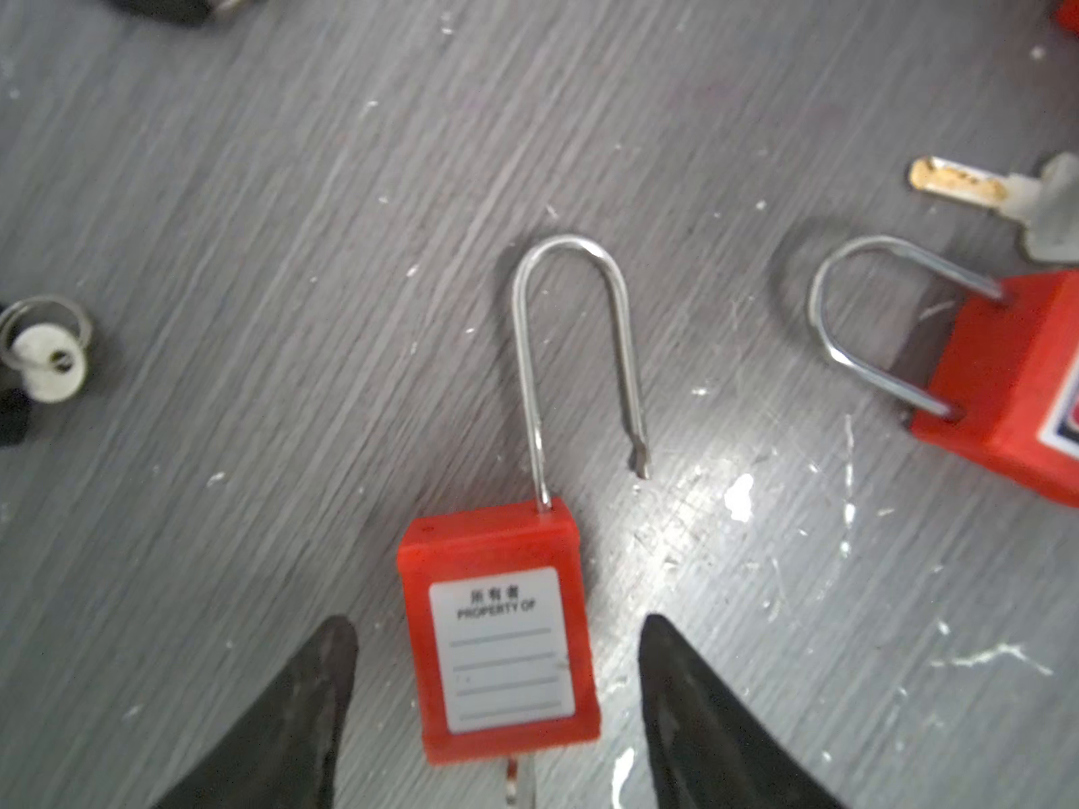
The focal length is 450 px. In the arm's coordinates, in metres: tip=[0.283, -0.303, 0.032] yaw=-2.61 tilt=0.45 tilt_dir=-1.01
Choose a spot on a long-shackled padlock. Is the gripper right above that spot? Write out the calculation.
Long-shackled padlock: at (500, 534)
Spot straight below the gripper: (487, 643)
Gap right in the image ≈ 0.003 m
Gap up in the image ≈ 0.021 m
Image right, in the arm's axes = (cos(yaw), sin(yaw)) = (cos(-2.61), sin(-2.61)) = (-0.862, -0.507)
Image up, in the arm's axes = (-sin(yaw), cos(yaw)) = (0.507, -0.862)
Move = gap right · image right + gap up · image up = 0.003 · (-0.862, -0.507) + 0.021 · (0.507, -0.862) = (0.008, -0.020) m
Target = tip + move = (0.283, -0.303) + (0.008, -0.020) = (0.291, -0.323) m
Distance to move = √(0.008² + (-0.020)²) = 0.022 m
Lined up (within 0.02 m)? 0.022 ≥ 0.02, so no
